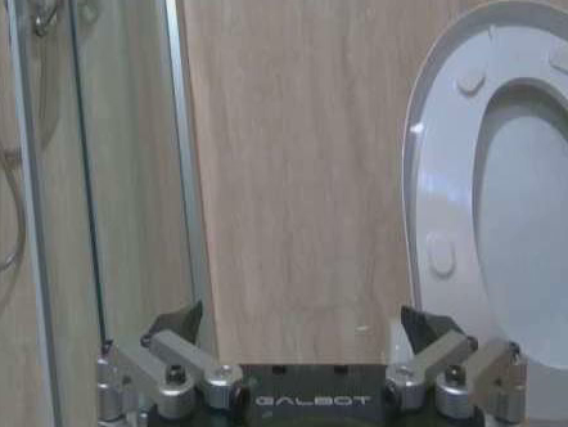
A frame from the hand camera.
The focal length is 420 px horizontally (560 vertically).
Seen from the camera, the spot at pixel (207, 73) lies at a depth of 901 mm.
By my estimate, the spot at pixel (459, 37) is 647 mm from the camera.
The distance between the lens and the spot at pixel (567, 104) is 575 mm.
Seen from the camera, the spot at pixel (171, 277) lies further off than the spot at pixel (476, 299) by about 262 mm.
